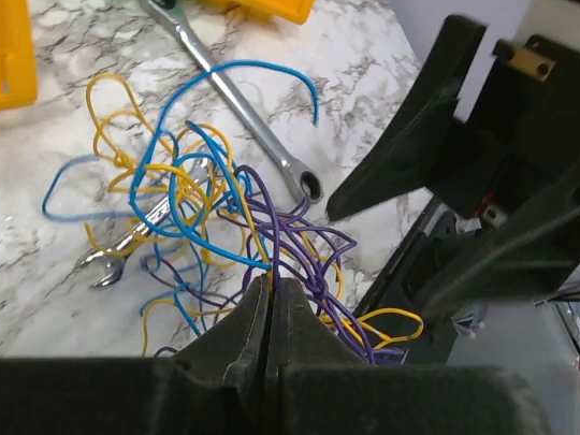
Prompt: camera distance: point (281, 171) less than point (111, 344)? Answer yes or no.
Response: no

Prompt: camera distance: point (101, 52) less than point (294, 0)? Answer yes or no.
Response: yes

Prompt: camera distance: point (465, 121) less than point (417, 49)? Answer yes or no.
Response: yes

